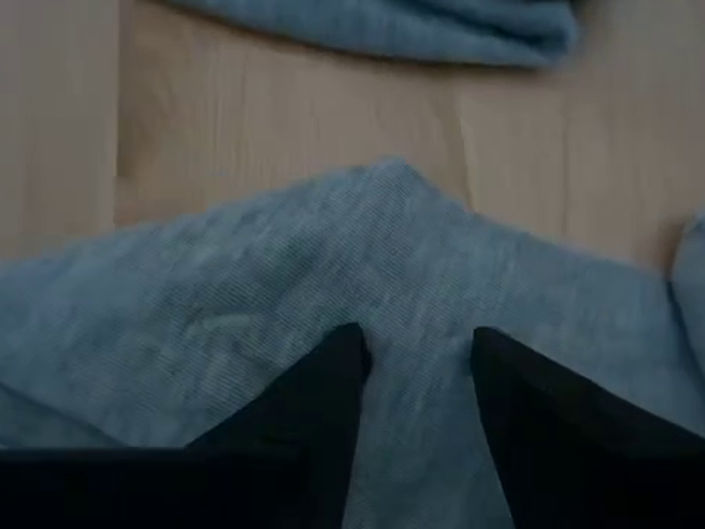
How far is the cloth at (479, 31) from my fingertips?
7.8cm
